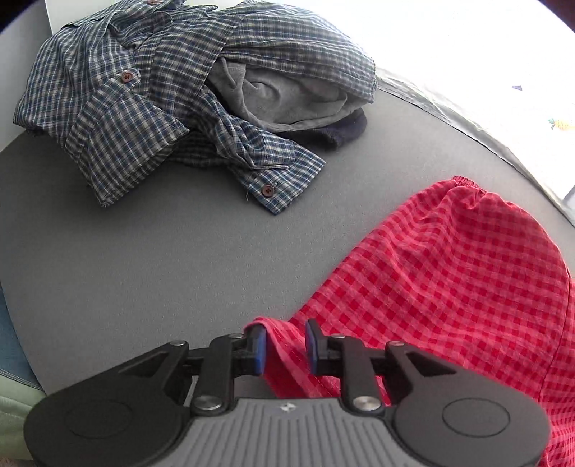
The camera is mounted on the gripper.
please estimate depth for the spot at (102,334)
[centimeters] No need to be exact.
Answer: It's roughly 20 centimeters from the lens.
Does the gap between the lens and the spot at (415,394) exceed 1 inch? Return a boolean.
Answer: True
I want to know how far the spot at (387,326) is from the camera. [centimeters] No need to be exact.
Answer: 20 centimeters from the camera.
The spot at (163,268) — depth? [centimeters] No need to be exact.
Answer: Maybe 24 centimeters.
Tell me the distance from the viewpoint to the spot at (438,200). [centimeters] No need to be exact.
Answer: Approximately 26 centimeters.
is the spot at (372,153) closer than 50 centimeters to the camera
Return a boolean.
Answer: True
